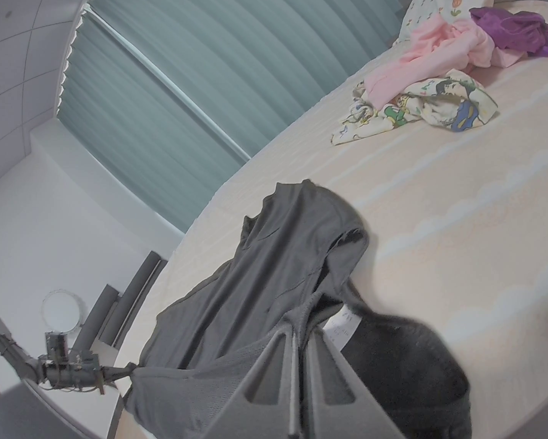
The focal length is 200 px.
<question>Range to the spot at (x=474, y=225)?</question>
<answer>Looking through the camera, the spot at (x=474, y=225) is about 95 mm away.</answer>
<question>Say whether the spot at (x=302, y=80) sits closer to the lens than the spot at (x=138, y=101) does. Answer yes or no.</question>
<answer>yes</answer>
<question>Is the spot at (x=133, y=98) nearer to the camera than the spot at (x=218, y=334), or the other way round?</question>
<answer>Weighing the spot at (x=218, y=334) against the spot at (x=133, y=98) for camera distance, the nearer is the spot at (x=218, y=334).</answer>
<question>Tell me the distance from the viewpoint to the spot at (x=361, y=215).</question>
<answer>From the viewpoint of this photo, the spot at (x=361, y=215) is 192 mm away.</answer>
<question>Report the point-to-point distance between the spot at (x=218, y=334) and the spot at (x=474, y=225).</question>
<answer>A string stretched from the spot at (x=218, y=334) to the spot at (x=474, y=225) would measure 291 mm.</answer>
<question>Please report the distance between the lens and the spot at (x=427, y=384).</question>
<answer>The spot at (x=427, y=384) has a depth from the camera of 63 mm.</answer>
